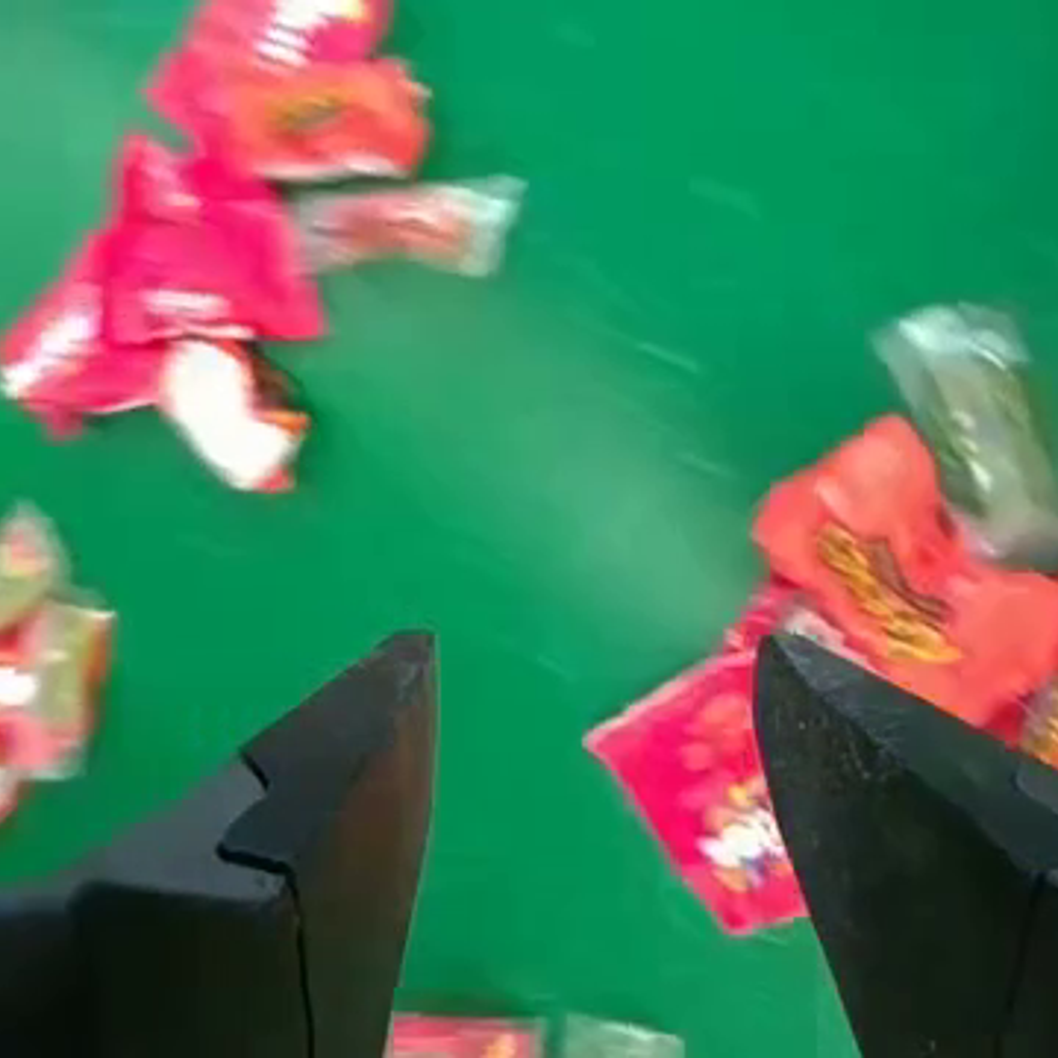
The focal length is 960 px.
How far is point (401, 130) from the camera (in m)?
0.293
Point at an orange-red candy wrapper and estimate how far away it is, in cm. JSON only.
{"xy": [956, 621], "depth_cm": 24.3}
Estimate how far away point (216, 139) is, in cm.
32.4
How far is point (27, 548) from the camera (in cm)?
37.5
